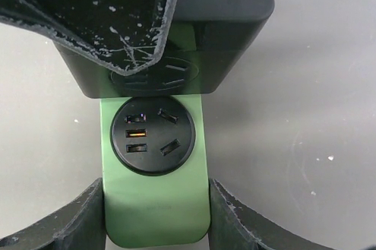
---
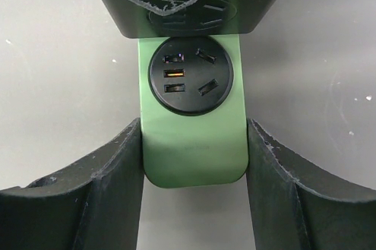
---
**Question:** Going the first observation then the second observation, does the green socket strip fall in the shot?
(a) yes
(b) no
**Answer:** b

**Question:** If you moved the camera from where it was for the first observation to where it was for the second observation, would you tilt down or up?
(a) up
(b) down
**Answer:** b

